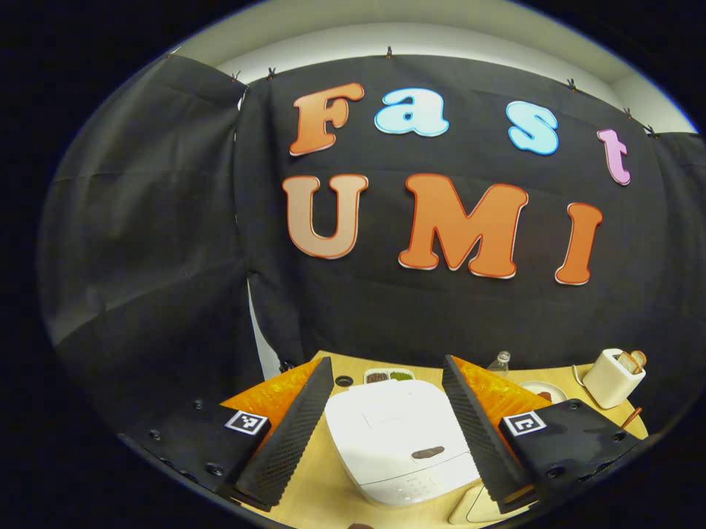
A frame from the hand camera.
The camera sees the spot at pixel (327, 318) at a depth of eight hundred sixty-nine millimetres.
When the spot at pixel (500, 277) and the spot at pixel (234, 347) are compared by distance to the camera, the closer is the spot at pixel (500, 277).
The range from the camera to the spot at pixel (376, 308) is seven hundred sixty-two millimetres.
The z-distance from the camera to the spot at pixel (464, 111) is five hundred ten millimetres.
